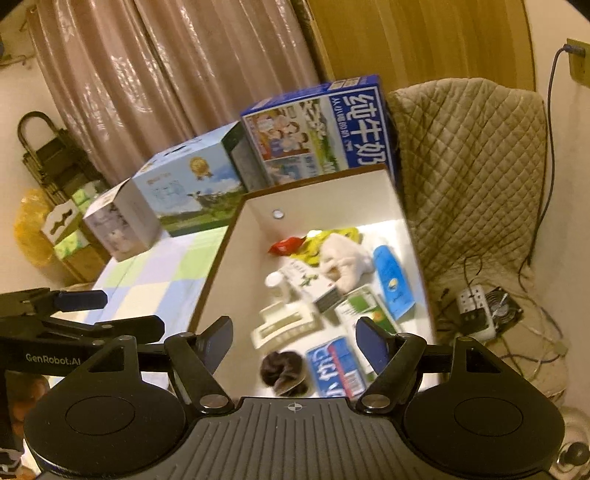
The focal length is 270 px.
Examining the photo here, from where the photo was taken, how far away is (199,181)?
1.836 ft

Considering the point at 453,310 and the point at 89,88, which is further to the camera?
the point at 89,88

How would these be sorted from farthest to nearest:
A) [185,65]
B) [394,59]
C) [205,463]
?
[185,65]
[394,59]
[205,463]

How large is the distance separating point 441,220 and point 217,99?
128.2 cm

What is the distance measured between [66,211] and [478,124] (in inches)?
79.80

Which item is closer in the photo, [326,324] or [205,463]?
[205,463]

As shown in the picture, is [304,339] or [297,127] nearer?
[304,339]

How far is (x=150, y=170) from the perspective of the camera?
21.90 inches

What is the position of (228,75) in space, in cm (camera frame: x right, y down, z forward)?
(-34.5, -94.6, 119.9)

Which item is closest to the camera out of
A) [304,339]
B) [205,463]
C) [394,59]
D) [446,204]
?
[205,463]

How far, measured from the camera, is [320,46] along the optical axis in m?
0.45

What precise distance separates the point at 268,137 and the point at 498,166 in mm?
524

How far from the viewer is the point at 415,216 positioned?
1.940 feet

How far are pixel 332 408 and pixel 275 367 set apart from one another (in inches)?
10.83

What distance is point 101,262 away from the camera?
3.884ft

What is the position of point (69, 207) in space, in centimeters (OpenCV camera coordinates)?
(-144.1, -31.4, 132.1)

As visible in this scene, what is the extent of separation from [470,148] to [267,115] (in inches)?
17.12

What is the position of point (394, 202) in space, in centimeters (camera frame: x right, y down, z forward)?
(14.4, -7.8, 37.6)

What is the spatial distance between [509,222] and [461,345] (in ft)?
2.29

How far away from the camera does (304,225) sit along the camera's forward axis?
498 mm

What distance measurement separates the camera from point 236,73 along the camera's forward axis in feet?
3.95

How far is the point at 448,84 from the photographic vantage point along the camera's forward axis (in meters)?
0.41

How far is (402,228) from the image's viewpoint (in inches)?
13.15
